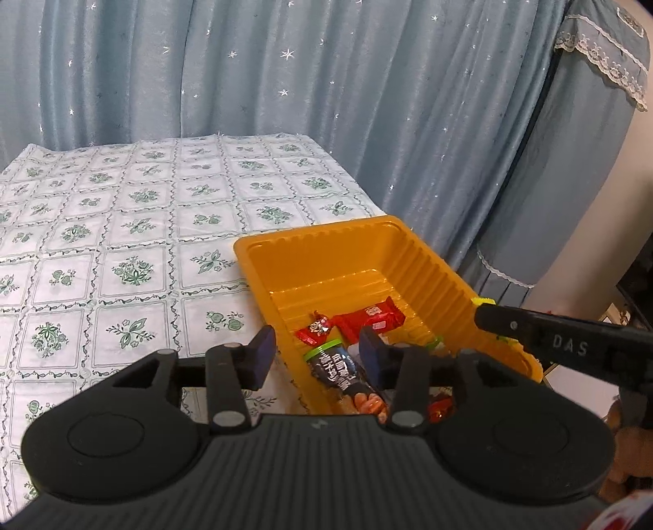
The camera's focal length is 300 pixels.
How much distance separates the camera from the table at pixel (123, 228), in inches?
Estimated at 14.3 in.
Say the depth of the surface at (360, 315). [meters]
I'd estimate 0.310 m.
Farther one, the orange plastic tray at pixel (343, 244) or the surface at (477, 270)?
The surface at (477, 270) is the more distant one.
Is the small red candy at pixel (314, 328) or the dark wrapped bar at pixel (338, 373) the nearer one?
The dark wrapped bar, it seems.
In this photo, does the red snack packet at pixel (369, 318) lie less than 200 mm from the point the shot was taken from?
no
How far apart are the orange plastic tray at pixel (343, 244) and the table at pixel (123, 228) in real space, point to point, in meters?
About 0.304 m apart.
